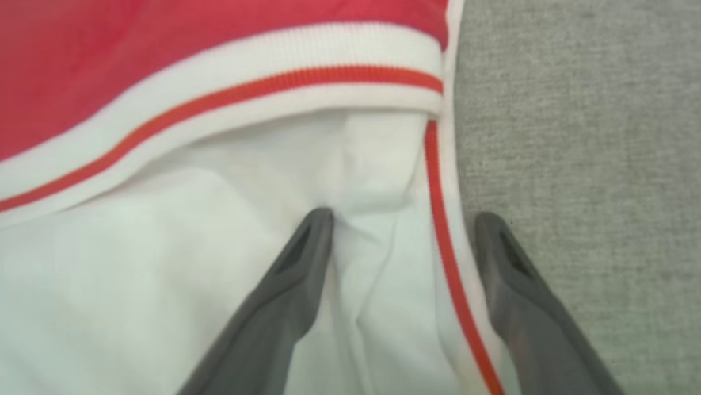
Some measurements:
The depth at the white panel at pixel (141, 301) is 10.9 centimeters.
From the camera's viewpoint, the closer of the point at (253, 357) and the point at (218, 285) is the point at (253, 357).
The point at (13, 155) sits 11.6 centimeters from the camera.
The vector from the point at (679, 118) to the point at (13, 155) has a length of 17.5 centimeters.
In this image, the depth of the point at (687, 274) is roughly 8.1 centimeters.
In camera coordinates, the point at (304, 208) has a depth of 10.2 centimeters.
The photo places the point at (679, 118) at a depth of 8.4 centimeters.
